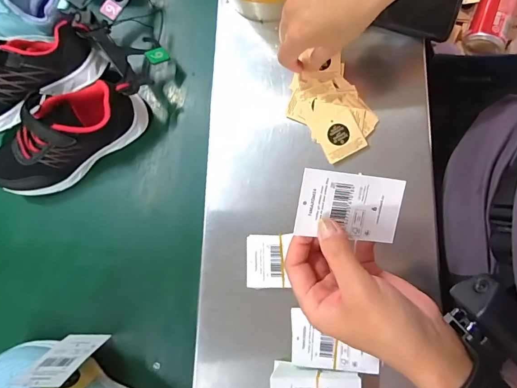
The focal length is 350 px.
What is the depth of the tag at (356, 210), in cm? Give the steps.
Endpoints: (298, 200), (399, 214)
True size ≈ 7.3 cm
Apparent size = √((399 - 298)² + (214 - 200)²) = 102 px
Distance from the camera = focal length × true size / apparent size = 350 × 7.3 / 102 = 25.0 cm
